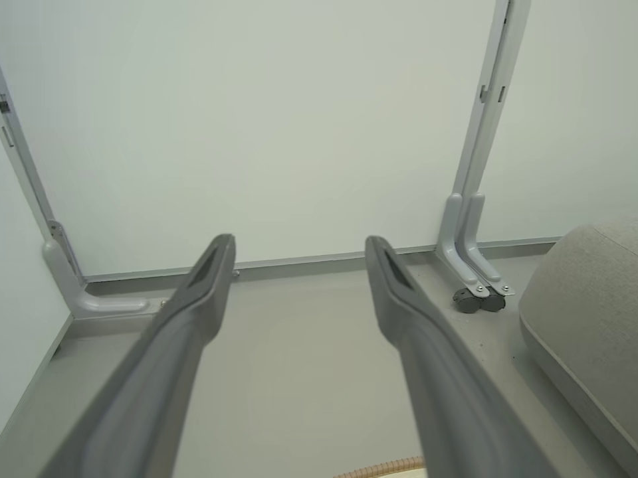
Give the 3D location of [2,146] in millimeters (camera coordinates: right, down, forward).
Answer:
(-505, -148, 459)

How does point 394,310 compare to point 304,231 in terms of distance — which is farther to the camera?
point 304,231

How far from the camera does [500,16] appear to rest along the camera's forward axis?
66.4 centimetres

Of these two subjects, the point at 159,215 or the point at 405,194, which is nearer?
the point at 159,215

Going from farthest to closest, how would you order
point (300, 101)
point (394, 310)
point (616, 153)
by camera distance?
point (616, 153) > point (300, 101) > point (394, 310)

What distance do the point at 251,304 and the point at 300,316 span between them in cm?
12.8

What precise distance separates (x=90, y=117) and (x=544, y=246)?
1.242 meters

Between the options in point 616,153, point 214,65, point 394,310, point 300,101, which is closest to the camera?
point 394,310

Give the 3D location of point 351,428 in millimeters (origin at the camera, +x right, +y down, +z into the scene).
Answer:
(56, 330, 578)

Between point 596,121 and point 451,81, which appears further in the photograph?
point 596,121

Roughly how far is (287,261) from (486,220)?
0.557 m

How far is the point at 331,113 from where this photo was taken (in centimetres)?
68.2

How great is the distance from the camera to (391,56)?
2.136ft

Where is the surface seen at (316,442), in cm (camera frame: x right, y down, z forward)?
(-0.3, 34.2, 55.3)

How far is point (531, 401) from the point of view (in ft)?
2.100

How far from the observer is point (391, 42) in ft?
2.092

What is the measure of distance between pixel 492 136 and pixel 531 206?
0.272 m

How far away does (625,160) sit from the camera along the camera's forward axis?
929 millimetres

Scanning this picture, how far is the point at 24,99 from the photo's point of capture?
52.7 cm

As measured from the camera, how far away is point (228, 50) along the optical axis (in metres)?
0.574

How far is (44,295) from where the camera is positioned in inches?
21.72

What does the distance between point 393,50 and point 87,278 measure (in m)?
0.865

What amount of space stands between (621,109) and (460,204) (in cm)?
46.4
